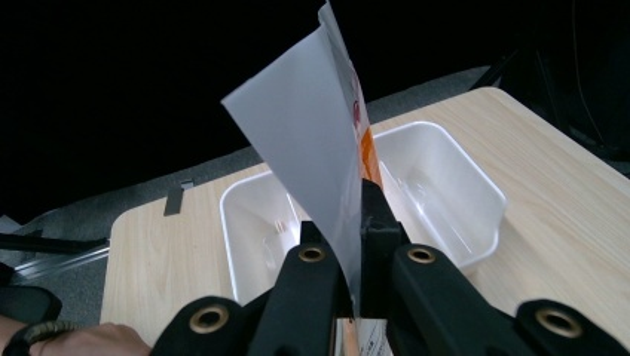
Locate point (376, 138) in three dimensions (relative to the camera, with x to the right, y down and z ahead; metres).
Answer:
(0.065, -0.042, 0.335)

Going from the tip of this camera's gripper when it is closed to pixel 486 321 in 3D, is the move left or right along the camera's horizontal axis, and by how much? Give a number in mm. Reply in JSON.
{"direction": "right", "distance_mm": 20}

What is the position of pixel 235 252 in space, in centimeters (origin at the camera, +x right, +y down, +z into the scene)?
(-6.9, 6.5, 28.4)

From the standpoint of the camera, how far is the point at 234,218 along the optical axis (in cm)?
31.9

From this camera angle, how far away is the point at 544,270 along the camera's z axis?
30.8 centimetres

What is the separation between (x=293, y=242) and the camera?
0.369m

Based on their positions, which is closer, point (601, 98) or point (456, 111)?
point (456, 111)

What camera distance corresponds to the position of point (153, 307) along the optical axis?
0.349m

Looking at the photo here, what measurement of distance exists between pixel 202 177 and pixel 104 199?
46.0 centimetres

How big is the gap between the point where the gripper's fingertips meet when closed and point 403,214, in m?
0.269

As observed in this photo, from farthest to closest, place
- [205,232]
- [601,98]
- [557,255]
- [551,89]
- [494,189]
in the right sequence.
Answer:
1. [551,89]
2. [601,98]
3. [205,232]
4. [557,255]
5. [494,189]

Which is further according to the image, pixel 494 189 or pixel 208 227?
pixel 208 227

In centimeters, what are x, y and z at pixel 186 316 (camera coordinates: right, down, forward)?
(-2.3, 2.5, 5.7)

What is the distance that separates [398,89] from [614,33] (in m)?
0.673

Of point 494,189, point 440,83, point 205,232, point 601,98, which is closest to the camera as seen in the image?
point 494,189

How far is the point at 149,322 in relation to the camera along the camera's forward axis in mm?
339

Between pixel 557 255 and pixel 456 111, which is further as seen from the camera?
pixel 456 111

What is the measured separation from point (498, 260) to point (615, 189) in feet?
0.541

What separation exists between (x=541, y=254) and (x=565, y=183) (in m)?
0.106

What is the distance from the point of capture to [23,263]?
4.134 ft

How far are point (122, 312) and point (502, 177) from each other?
464 millimetres

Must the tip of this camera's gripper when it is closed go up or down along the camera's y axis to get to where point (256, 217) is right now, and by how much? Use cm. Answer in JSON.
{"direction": "down", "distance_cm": 3.5}

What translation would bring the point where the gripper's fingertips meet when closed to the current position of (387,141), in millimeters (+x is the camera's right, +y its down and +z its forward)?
(69, -48, 232)

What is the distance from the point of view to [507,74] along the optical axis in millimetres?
1277

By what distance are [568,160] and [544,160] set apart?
2.5 cm

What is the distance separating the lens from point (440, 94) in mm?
1397

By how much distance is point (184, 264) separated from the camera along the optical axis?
0.379 meters
